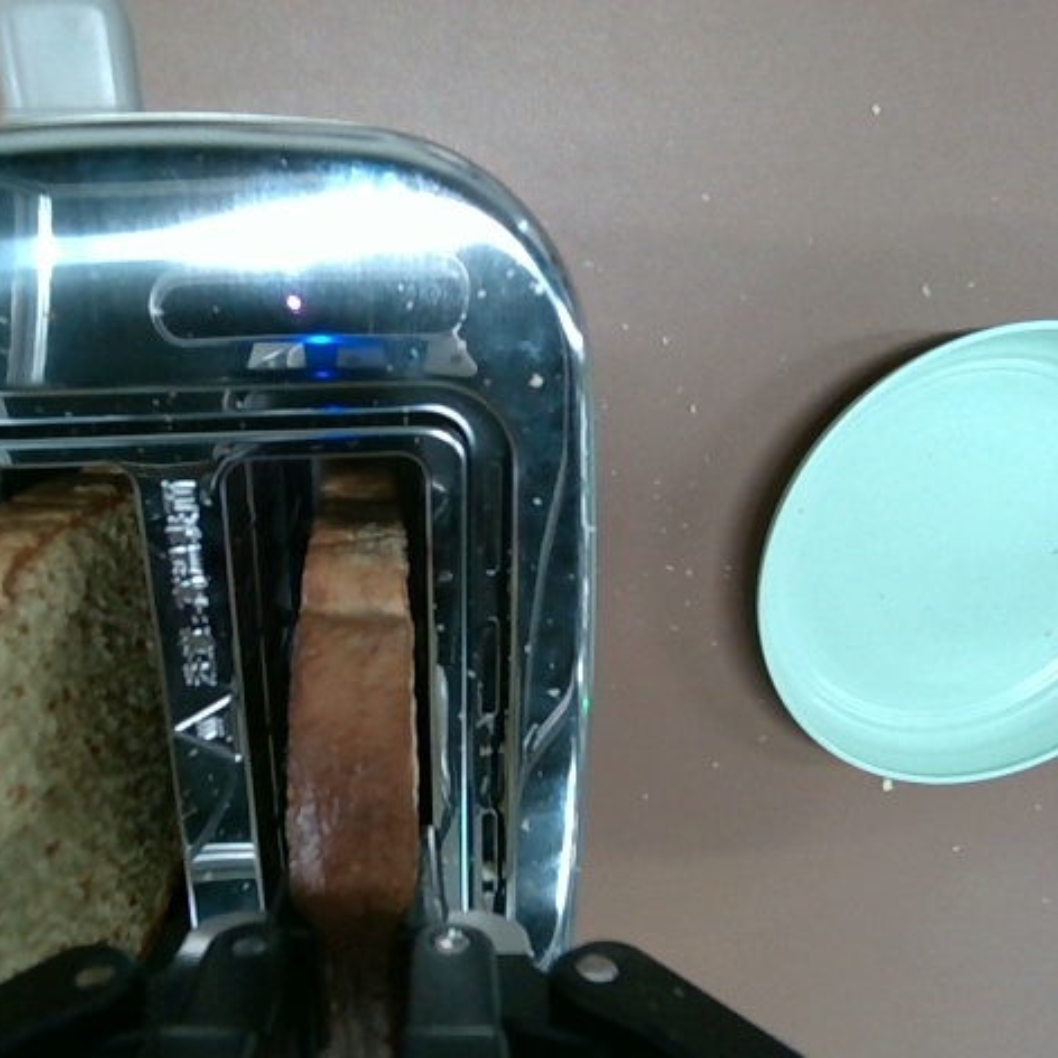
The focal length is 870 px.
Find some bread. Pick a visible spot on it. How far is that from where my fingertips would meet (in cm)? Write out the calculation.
Where the fingertips would meet: at (367, 875), depth ~ 16.4 cm
Bread: at (353, 763), depth ~ 12.9 cm
Forward = object depth - fingertip depth = 12.9 - 16.4 = -3.5 cm
Right of the fingertips ~ 0.0 cm
Down from the fingertips ~ -3.0 cm
Distance = sqrt(forward**2 + right**2 + down**2) = sqrt((-3.5)**2 + 0.0**2 + (-3.0)**2) = 4.6 cm
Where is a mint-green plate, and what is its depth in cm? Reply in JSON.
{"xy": [944, 583], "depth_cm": 37.1}
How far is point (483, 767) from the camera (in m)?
0.18
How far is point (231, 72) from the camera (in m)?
0.29
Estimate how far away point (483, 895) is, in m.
0.19
